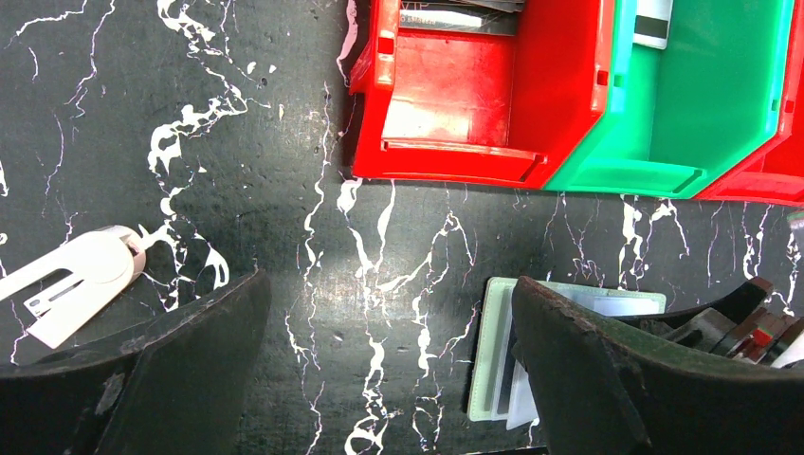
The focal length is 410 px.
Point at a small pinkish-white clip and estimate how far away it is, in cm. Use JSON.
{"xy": [101, 258], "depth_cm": 20.2}
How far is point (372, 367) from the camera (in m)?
0.274
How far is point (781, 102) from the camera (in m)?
0.237
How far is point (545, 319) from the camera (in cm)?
11.5
